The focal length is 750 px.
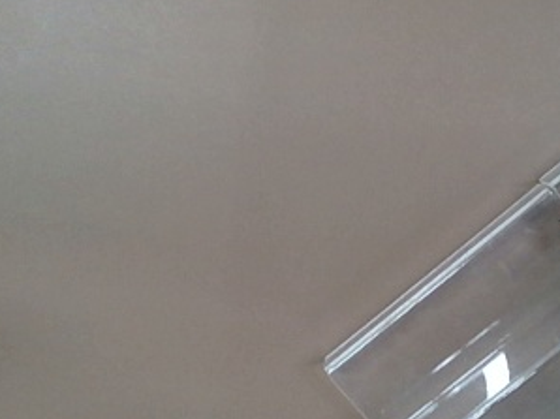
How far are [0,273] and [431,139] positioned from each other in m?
0.36

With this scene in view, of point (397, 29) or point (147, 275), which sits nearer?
point (397, 29)

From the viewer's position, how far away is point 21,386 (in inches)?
25.41

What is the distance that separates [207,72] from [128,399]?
27.8 centimetres

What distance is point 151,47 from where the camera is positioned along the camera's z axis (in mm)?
600

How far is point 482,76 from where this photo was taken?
0.57m

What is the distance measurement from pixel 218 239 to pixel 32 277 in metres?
0.15

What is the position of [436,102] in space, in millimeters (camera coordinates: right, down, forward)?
(124, -85, 581)

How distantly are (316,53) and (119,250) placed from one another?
225 millimetres

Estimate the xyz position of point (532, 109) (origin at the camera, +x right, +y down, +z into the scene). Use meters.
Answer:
(0.200, -0.079, 0.573)

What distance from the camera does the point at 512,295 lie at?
0.59 m

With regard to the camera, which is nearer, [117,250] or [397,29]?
[397,29]

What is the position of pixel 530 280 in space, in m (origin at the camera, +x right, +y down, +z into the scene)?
(0.202, 0.058, 0.583)

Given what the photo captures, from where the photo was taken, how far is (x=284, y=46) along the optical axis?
587 mm

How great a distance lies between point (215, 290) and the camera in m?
0.62

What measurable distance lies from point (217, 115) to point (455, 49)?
0.20m

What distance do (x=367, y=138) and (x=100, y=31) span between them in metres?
0.22

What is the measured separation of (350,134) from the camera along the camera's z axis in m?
0.59

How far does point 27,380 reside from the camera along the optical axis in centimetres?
64.4

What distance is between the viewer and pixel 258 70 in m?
0.59
